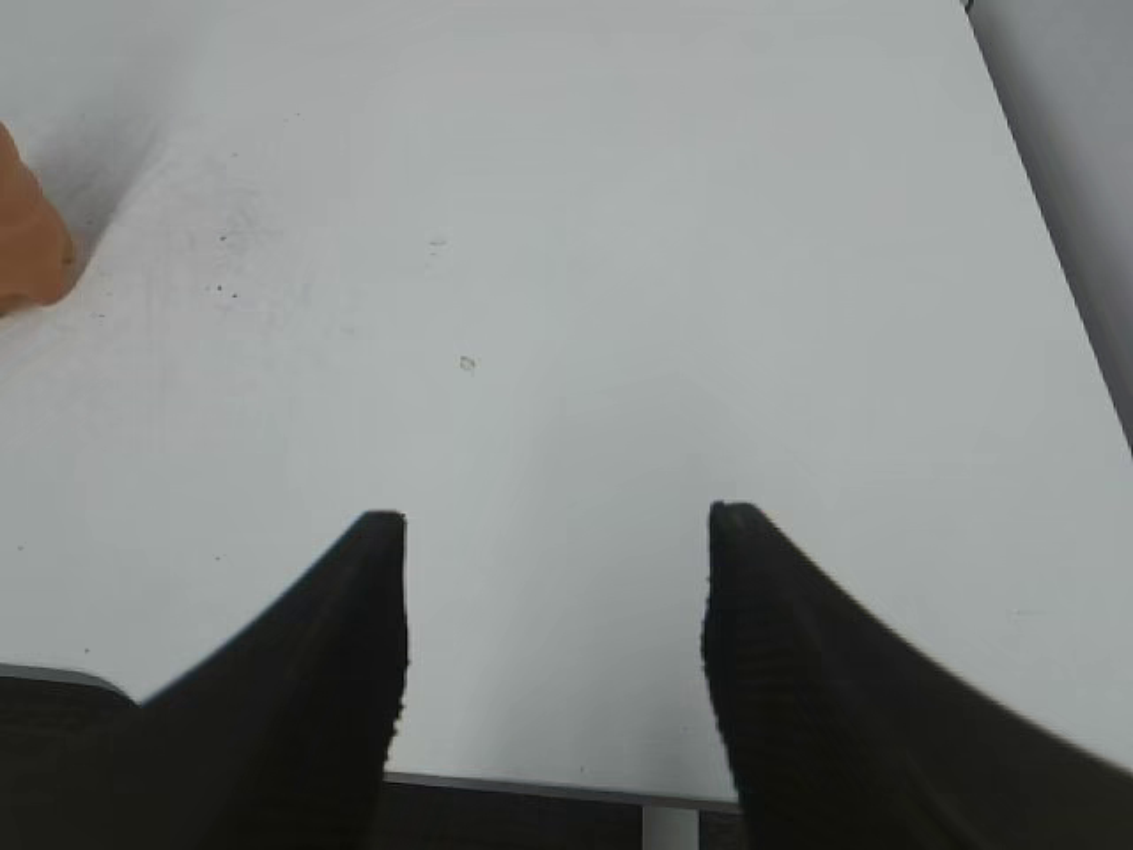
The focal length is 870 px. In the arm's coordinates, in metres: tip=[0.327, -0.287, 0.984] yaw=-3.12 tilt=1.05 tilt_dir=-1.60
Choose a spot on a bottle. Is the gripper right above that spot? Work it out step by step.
Bottle: pixel (27, 231)
Where the gripper would land: (491, 843)
Offset right in the picture: about -0.224 m
Offset up in the picture: about 0.251 m
Picture right, in the arm's axes = (cos(yaw), sin(yaw)) = (cos(-3.12), sin(-3.12)) = (-1.000, -0.022)
Picture up, in the arm's axes = (-sin(yaw), cos(yaw)) = (0.022, -1.000)
Move = offset right * picture right + offset up * picture up = -0.224 * (-1.000, -0.022) + 0.251 * (0.022, -1.000) = (0.230, -0.246) m
New position = tip + move = (0.327, -0.287) + (0.230, -0.246) = (0.557, -0.533) m
Distance to move = sqrt(0.230^2 + (-0.246)^2) = 0.337 m
Lined up (within 0.02 m)? 0.337 >= 0.02, so no
